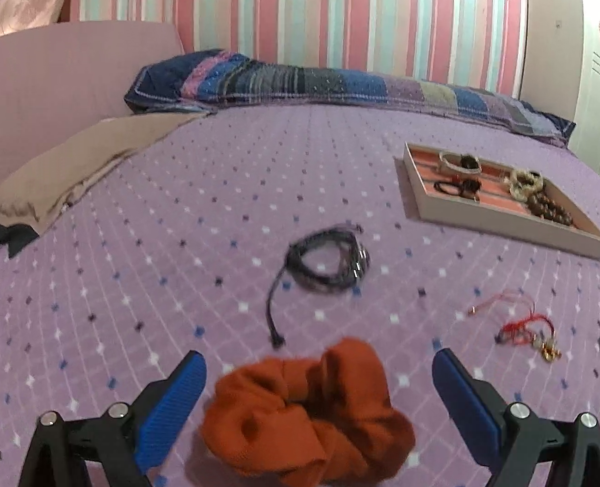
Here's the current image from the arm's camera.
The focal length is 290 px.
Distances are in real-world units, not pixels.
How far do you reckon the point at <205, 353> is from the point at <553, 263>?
approx. 377 millimeters
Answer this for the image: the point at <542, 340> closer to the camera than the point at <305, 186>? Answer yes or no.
yes
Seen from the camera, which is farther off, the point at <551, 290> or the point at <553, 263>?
the point at <553, 263>
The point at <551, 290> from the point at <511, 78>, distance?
approx. 2039 millimeters
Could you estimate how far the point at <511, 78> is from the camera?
approx. 1317 millimeters
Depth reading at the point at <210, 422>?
approx. 89 millimeters
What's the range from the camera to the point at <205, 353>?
approx. 165 millimeters
